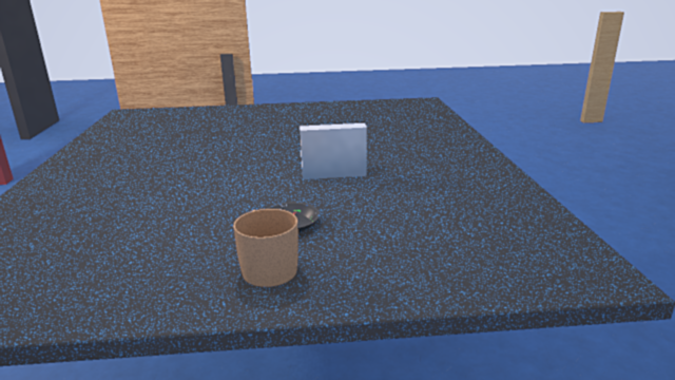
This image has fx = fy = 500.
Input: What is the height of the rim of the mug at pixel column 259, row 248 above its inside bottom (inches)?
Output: 2.9
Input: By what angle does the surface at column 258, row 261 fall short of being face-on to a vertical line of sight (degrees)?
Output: 87
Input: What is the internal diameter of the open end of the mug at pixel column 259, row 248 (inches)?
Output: 3.3
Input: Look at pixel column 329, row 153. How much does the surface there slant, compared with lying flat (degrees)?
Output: 90
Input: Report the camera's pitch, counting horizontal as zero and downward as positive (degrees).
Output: 24
